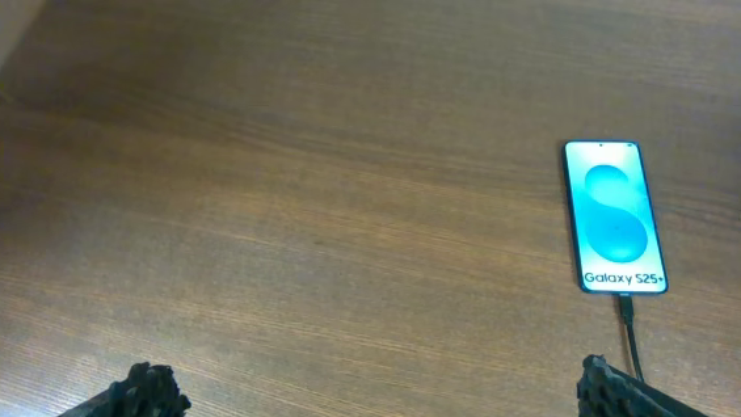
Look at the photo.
how far left-right is the phone relative to the hand
Answer in a sentence. Answer: That's 218 mm right.
Give me the range from the camera to the phone. Tell me briefly. Answer: 401 mm.
